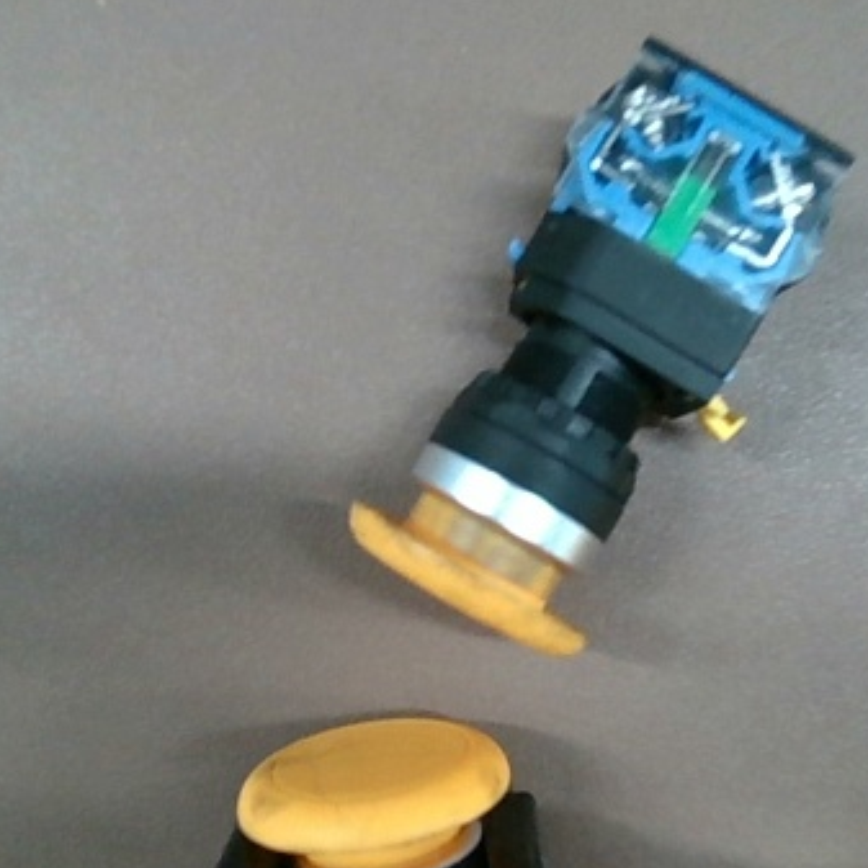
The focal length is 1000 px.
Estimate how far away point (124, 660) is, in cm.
16.5
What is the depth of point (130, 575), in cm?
16.5
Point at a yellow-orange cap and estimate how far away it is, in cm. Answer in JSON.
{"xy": [374, 802], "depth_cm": 13.1}
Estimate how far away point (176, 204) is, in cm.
16.4
